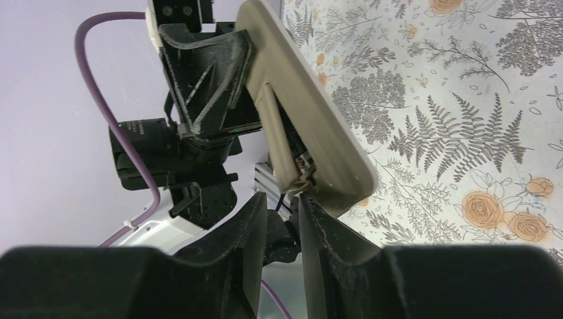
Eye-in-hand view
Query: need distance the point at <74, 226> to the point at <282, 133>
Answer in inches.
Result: 27.0 inches or so.
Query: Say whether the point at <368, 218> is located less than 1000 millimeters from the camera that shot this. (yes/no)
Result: yes
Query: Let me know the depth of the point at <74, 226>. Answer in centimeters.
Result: Roughly 63.2 centimeters from the viewpoint.
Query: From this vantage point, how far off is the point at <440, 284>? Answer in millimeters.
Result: Its depth is about 31 millimeters.
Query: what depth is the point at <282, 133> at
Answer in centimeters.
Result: Close to 15.4 centimeters.
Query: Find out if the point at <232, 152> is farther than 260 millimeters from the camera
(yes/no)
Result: yes
